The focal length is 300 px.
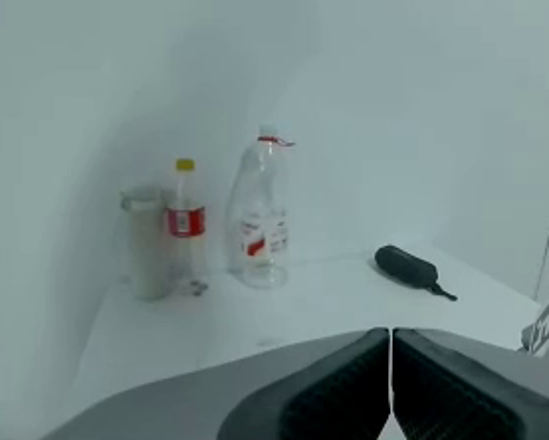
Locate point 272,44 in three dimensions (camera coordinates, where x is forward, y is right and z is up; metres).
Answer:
(0.533, -0.022, 0.332)

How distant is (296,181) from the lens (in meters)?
0.634

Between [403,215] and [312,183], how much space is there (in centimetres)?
27.8

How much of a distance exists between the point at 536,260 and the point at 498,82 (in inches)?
35.40

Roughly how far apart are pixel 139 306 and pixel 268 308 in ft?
0.768

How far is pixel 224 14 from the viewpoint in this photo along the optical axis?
1.635 ft

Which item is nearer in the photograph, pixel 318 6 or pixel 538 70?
pixel 318 6

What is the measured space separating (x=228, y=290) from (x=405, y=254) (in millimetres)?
382

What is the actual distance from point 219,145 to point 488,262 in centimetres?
98.4

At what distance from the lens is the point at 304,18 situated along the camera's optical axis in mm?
527

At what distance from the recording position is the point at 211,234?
62.8 cm

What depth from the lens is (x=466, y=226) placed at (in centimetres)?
81.4

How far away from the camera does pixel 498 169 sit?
0.782 meters

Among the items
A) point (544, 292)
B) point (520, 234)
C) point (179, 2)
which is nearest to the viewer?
point (179, 2)

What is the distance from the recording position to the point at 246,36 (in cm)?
52.0

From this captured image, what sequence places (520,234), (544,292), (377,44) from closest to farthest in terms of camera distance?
(377,44) < (520,234) < (544,292)

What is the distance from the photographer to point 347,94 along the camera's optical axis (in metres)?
0.598

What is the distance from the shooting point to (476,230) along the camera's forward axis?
2.741 ft

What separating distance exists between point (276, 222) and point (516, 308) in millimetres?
530

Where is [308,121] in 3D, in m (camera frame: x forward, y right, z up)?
(0.599, 0.062, 0.201)

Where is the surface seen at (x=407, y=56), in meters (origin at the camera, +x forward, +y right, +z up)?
(0.597, 0.294, 0.394)

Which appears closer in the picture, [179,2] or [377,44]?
[179,2]
